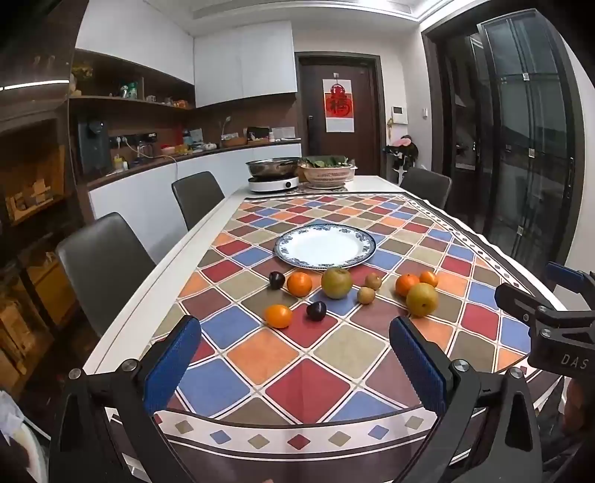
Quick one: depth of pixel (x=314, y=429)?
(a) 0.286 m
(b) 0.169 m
b
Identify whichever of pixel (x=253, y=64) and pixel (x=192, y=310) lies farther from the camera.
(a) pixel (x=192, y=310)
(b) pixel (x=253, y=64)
b
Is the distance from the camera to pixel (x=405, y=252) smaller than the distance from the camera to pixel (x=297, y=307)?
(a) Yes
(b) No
b
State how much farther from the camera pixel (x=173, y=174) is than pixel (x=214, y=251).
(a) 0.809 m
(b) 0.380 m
a
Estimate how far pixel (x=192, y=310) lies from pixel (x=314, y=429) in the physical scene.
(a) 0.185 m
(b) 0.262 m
b
